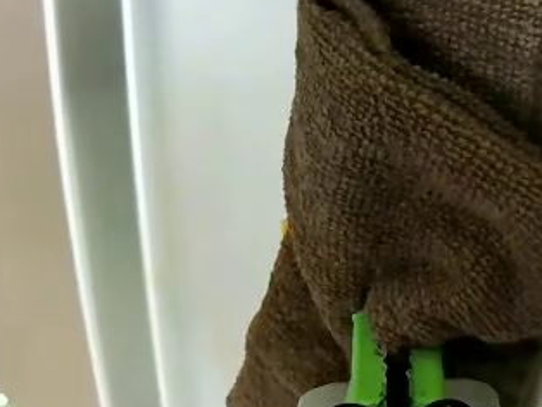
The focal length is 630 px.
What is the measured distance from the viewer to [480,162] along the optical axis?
11.0cm

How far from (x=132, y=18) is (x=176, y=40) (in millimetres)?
27

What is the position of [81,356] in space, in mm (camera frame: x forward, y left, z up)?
(349, 110, -90)

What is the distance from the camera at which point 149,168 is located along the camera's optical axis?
23.9cm

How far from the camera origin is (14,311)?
419mm

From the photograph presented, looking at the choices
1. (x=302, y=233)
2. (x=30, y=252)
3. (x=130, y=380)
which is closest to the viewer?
(x=302, y=233)

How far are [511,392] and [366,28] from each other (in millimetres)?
95

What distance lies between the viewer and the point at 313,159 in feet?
0.429

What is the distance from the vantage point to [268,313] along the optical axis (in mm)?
163

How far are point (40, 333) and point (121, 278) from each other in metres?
0.169

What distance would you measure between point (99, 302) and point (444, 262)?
17.7cm

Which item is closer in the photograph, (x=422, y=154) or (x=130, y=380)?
(x=422, y=154)

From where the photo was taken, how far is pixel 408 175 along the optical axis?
11.8 centimetres

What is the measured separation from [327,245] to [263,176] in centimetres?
6.6

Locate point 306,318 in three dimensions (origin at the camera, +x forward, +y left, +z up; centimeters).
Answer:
(15.7, -0.9, -2.9)

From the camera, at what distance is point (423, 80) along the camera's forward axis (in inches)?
4.49

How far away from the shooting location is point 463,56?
118 mm

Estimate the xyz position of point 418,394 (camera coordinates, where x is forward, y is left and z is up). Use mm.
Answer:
(111, -27, -35)

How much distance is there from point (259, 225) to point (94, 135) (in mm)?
78

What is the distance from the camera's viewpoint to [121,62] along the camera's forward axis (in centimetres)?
22.8

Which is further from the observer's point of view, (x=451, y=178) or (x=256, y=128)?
(x=256, y=128)

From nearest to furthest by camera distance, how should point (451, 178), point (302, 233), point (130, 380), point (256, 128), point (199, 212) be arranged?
1. point (451, 178)
2. point (302, 233)
3. point (256, 128)
4. point (199, 212)
5. point (130, 380)
